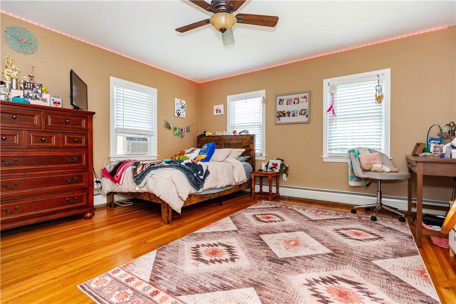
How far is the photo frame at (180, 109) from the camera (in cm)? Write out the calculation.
Edges: (180, 99), (179, 117)
Physical size: about 37.6 cm
Size in the image = sqrt((180 - 179)^2 + (117 - 99)^2) = 18 px
Focal length: about 220 px
Distance = focal length * physical size / size in the image = 220 * 37.6 / 18 = 459.6 cm
